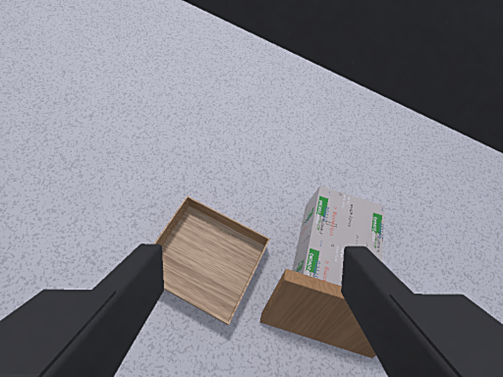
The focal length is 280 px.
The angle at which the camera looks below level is 62 degrees.
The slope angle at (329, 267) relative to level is 0 degrees.
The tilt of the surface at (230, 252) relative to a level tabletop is 0 degrees.
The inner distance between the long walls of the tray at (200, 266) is 3.3 inches.
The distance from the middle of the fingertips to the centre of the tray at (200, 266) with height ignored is 2.0 inches.
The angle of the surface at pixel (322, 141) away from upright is 90 degrees.
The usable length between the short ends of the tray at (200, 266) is 3.6 inches.
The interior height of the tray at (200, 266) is 0.9 inches.
